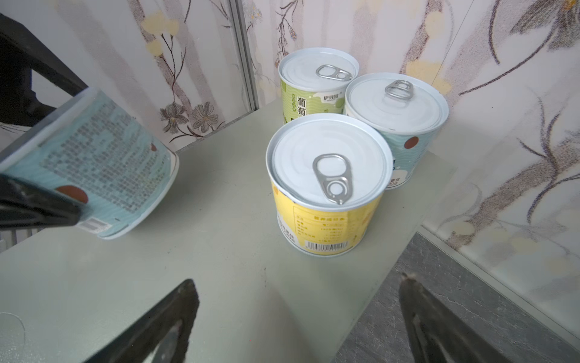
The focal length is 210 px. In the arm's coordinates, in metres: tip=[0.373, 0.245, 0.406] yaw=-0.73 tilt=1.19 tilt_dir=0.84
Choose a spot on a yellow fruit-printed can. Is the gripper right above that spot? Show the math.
Yellow fruit-printed can: pixel (329, 156)
Going straight down, the gripper lands at: (296, 312)
Offset right in the picture: about 0.021 m
Offset up in the picture: about 0.067 m
Picture right, in the arm's axes = (cos(yaw), sin(yaw)) = (cos(-0.73), sin(-0.73)) = (0.745, -0.667)
Picture up, in the arm's axes = (-sin(yaw), cos(yaw)) = (0.667, 0.745)
Move = offset right * picture right + offset up * picture up = 0.021 * (0.745, -0.667) + 0.067 * (0.667, 0.745) = (0.060, 0.036) m
New position = tip + move = (0.373, 0.245) + (0.060, 0.036) = (0.433, 0.281) m
Length of the move = sqrt(0.060^2 + 0.036^2) = 0.070 m
Lined up (within 0.02 m)? 0.070 >= 0.02, so no
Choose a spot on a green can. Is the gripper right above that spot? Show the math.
Green can: pixel (317, 72)
Going straight down, the gripper lands at: (296, 312)
Offset right in the picture: about 0.021 m
Offset up in the picture: about 0.167 m
Picture right, in the arm's axes = (cos(yaw), sin(yaw)) = (cos(-0.73), sin(-0.73)) = (0.745, -0.667)
Picture up, in the arm's axes = (-sin(yaw), cos(yaw)) = (0.667, 0.745)
Move = offset right * picture right + offset up * picture up = 0.021 * (0.745, -0.667) + 0.167 * (0.667, 0.745) = (0.127, 0.110) m
New position = tip + move = (0.373, 0.245) + (0.127, 0.110) = (0.500, 0.355) m
Length of the move = sqrt(0.127^2 + 0.110^2) = 0.168 m
Lined up (within 0.02 m)? 0.168 >= 0.02, so no
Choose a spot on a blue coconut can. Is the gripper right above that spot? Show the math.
Blue coconut can: pixel (391, 101)
Going straight down, the gripper lands at: (296, 312)
Offset right in the picture: about 0.075 m
Offset up in the picture: about 0.121 m
Picture right, in the arm's axes = (cos(yaw), sin(yaw)) = (cos(-0.73), sin(-0.73)) = (0.745, -0.667)
Picture up, in the arm's axes = (-sin(yaw), cos(yaw)) = (0.667, 0.745)
Move = offset right * picture right + offset up * picture up = 0.075 * (0.745, -0.667) + 0.121 * (0.667, 0.745) = (0.137, 0.040) m
New position = tip + move = (0.373, 0.245) + (0.137, 0.040) = (0.510, 0.285) m
Length of the move = sqrt(0.137^2 + 0.040^2) = 0.143 m
Lined up (within 0.02 m)? 0.143 >= 0.02, so no
